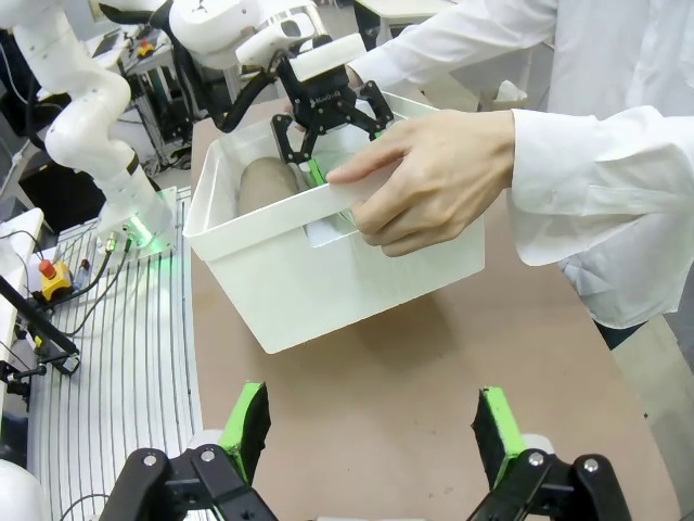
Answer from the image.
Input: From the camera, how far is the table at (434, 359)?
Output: Looks like 51.8 centimeters.
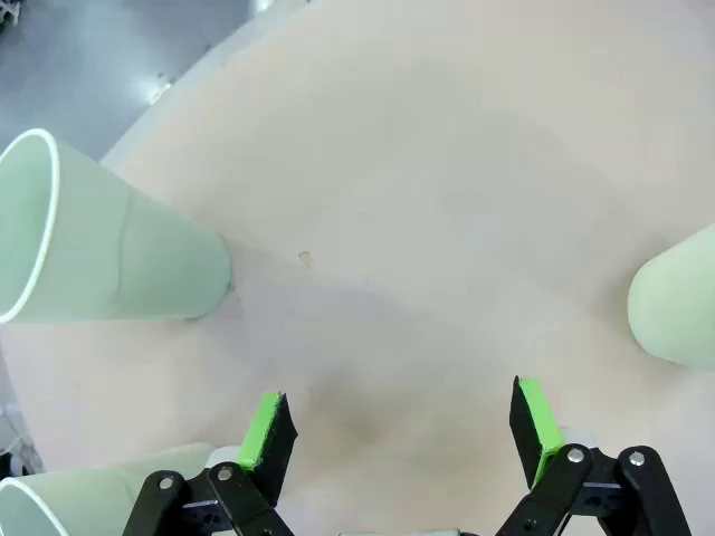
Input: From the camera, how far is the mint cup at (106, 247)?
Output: Looks like 15.2 centimeters.
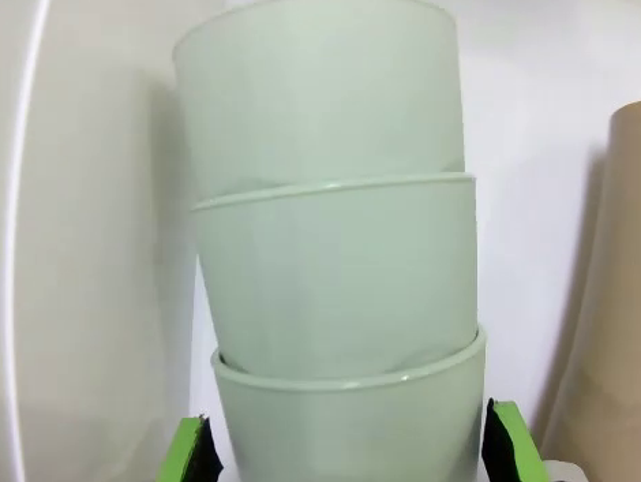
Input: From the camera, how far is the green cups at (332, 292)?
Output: Looks like 10.4 centimeters.
